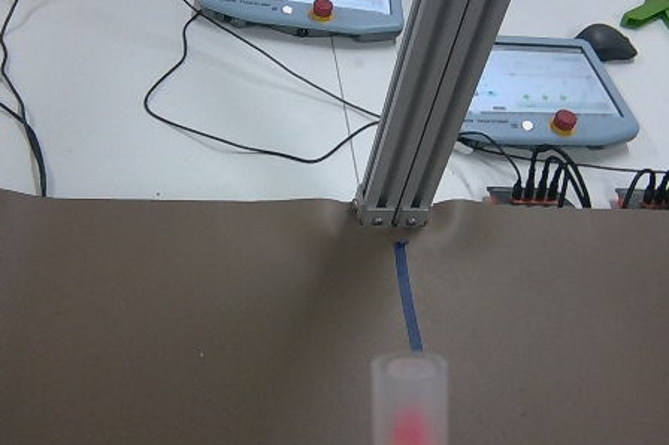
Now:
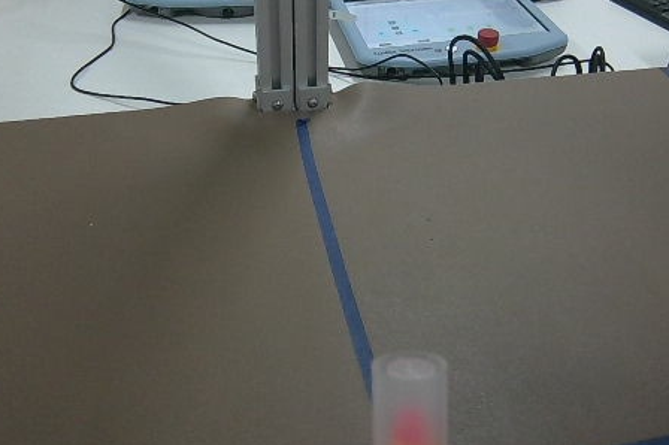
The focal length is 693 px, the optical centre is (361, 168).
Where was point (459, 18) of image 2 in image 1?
[534, 83]
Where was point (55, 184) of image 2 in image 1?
[163, 294]
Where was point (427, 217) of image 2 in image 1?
[519, 385]
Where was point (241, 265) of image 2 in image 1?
[346, 426]
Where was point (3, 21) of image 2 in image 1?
[70, 5]
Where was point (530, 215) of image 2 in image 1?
[614, 395]
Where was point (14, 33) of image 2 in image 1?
[82, 24]
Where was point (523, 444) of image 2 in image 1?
out of view
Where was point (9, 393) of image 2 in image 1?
out of view
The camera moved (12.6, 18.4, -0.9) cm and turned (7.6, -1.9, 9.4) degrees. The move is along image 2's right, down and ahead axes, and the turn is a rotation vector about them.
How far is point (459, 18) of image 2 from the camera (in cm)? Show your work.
Match in image 1: (534, 83)
Lens distortion: small
Corrected for the turn = (534, 83) rotated by (-7.6, 1.9, -9.4) degrees = (548, 146)
Disparity in y = 146 − 18 = 128 px
Pixels from centre = 146 − 168 = -22 px
Depth = (focal length × move down − pixels from centre × move ahead) / disparity = (693 × 18.4 − (-22) × (-0.9)) / 128 = (12751.2 − 19.8) / 128 = 12731.4 / 128 = 99.5 cm
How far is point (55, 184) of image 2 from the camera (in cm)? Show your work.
Match in image 1: (163, 294)
Lens distortion: small
Corrected for the turn = (163, 294) rotated by (-7.6, 1.9, -9.4) degrees = (212, 420)
Disparity in y = 420 − 184 = 236 px
Pixels from centre = 420 − 168 = 252 px
Depth = (focal length × move down − pixels from centre × move ahead) / disparity = (693 × 18.4 − 252 × (-0.9)) / 236 = (12751.2 − (-226.8)) / 236 = 12978 / 236 = 55.0 cm
